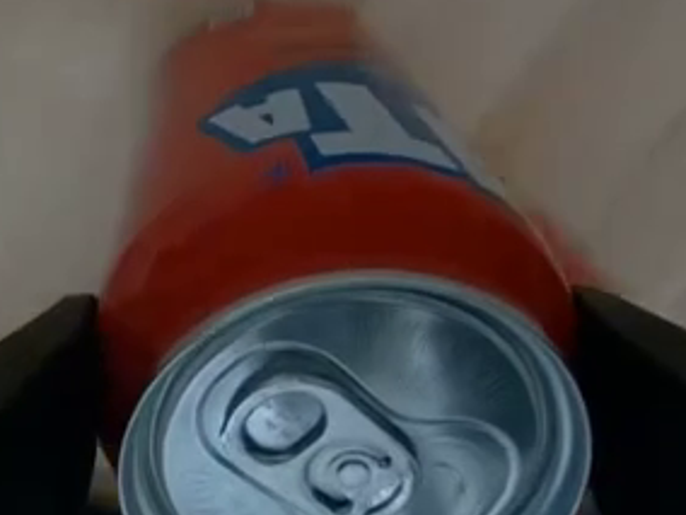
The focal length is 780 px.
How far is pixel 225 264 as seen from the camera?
0.09m

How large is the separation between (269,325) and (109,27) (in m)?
0.12

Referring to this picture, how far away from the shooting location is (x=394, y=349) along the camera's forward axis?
93 millimetres

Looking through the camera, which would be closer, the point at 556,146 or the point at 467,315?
the point at 467,315

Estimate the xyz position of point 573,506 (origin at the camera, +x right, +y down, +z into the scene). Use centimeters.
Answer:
(2.8, 3.0, 10.3)

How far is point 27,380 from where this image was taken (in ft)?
0.25

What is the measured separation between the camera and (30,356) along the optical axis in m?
0.08

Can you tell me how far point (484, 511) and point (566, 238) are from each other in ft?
0.49

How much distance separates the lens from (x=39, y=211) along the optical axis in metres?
0.20

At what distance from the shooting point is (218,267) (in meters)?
0.09

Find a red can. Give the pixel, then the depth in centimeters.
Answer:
(344,366), 9.3 centimeters

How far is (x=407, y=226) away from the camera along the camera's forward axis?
92 mm

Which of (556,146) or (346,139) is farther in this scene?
(556,146)

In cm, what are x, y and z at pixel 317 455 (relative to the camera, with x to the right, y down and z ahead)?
(-0.3, 2.4, 9.7)

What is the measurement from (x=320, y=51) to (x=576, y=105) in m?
0.10

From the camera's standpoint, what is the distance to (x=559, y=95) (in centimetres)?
21.6

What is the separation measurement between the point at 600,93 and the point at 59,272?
0.16m

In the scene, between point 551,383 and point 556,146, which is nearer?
point 551,383
